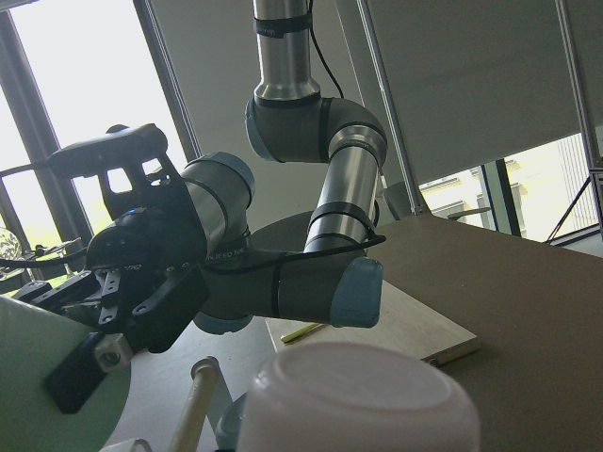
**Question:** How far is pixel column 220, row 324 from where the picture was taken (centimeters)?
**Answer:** 42.4 cm

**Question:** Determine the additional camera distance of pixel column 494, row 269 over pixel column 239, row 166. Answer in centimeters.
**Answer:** 32.3 cm

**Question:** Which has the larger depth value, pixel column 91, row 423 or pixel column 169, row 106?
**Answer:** pixel column 169, row 106

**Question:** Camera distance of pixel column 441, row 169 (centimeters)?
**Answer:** 290.9 cm

